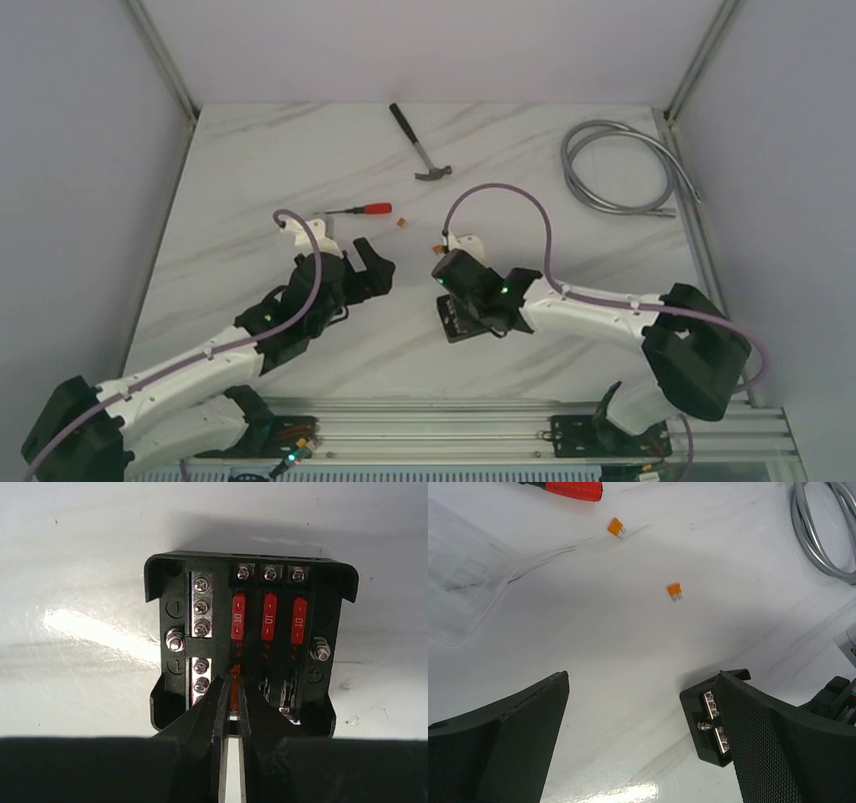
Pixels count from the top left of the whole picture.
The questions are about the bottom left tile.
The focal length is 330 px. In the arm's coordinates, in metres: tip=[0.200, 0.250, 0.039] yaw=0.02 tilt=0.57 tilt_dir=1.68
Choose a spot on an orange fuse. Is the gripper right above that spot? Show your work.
Orange fuse: pixel (236, 675)
Going straight down, the gripper lands at: (233, 657)
Error right in the image ~ 0.004 m
Error up in the image ~ 0.005 m (as if seen from straight overhead; perspective puts the point's pixel below the landing spot)
Image right, in the arm's axes = (cos(yaw), sin(yaw)) = (cos(0.02), sin(0.02)) = (1.000, 0.020)
Image up, in the arm's axes = (-sin(yaw), cos(yaw)) = (-0.020, 1.000)
Move = error right * image right + error up * image up = 0.004 * (1.000, 0.020) + 0.005 * (-0.020, 1.000) = (0.004, 0.005) m
Target = tip + move = (0.200, 0.250) + (0.004, 0.005) = (0.204, 0.255) m
Length of the move = sqrt(0.004**2 + 0.005**2) = 0.006 m
Lined up (within 0.02 m)? 0.006 < 0.02, so yes
